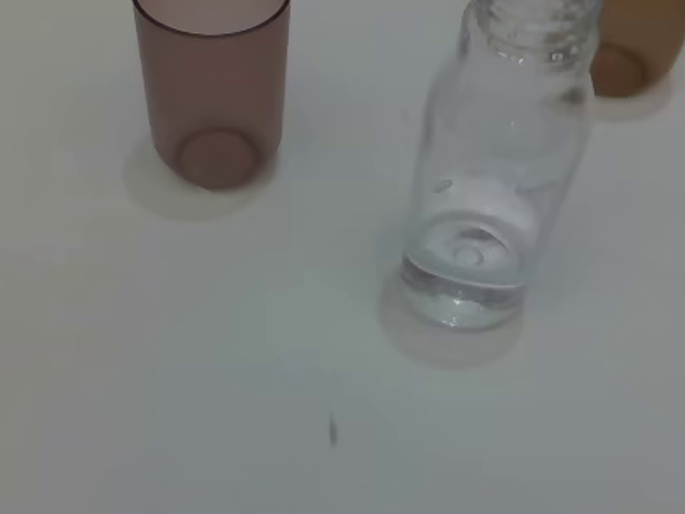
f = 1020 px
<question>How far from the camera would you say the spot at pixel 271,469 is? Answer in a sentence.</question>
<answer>That's 38.0 cm.</answer>
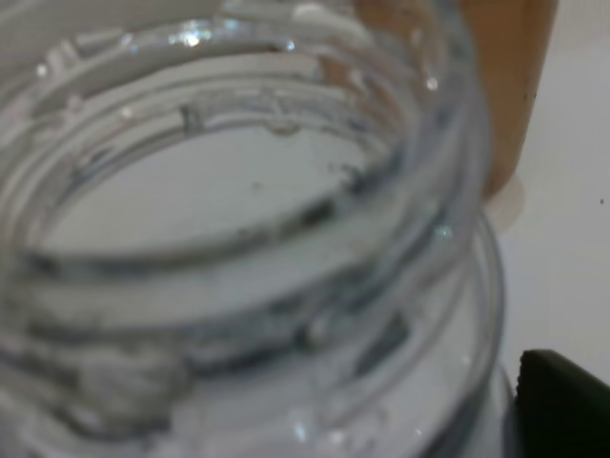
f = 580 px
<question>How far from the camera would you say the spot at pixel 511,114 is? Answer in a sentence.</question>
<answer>That's 21.0 cm.</answer>
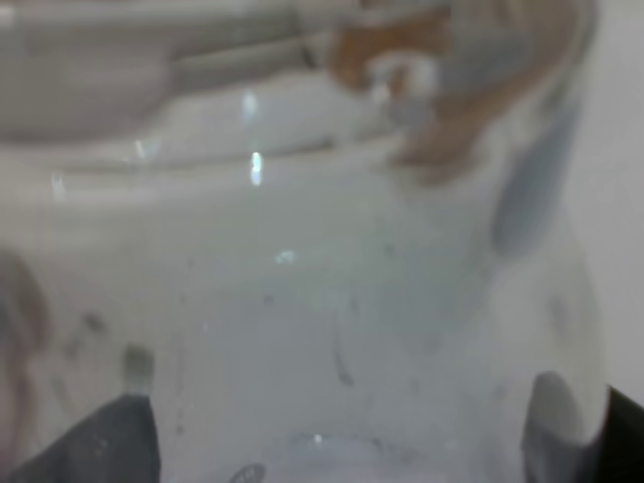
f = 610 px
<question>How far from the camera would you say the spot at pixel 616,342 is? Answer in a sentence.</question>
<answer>That's 15.1 cm.</answer>
